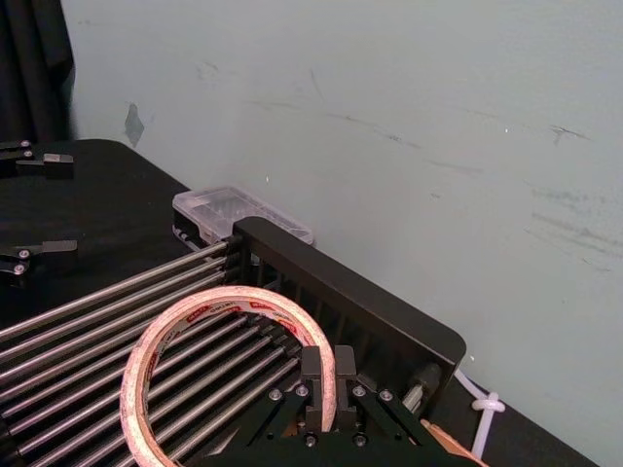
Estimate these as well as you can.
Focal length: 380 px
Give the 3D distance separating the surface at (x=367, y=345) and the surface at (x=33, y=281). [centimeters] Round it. ~32 cm
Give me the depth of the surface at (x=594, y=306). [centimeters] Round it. 27 cm or so.
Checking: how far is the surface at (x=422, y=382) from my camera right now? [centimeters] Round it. The surface at (x=422, y=382) sits about 23 cm away.
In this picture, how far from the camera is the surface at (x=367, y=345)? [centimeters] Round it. 28 cm.
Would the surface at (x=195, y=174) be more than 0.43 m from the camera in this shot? Yes
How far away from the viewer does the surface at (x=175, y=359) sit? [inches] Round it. Roughly 12 in from the viewpoint.
